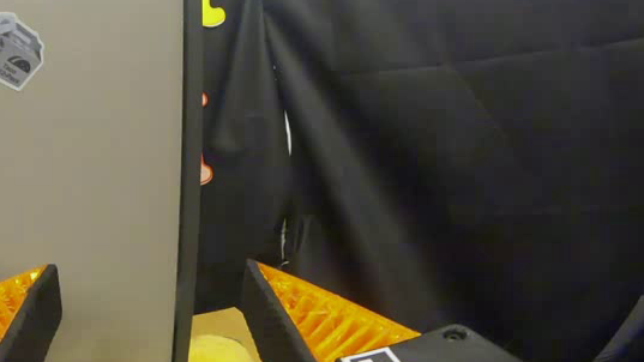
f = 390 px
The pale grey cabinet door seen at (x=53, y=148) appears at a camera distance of 19.9 cm.
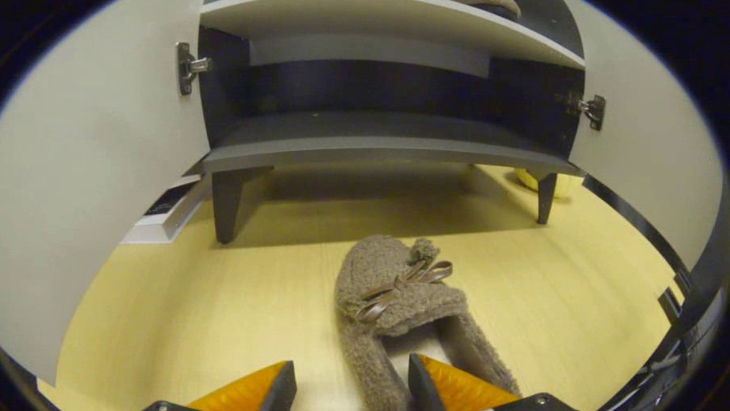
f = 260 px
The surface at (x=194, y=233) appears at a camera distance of 29.9 cm.
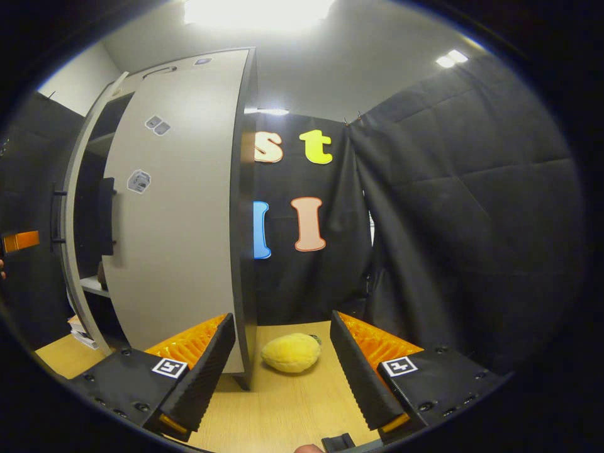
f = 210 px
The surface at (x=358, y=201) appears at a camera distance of 112.4 cm.
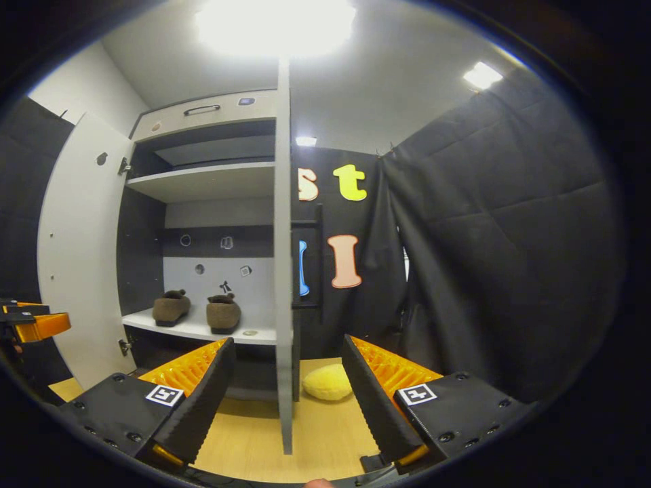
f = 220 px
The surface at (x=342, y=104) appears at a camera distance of 128.9 cm.
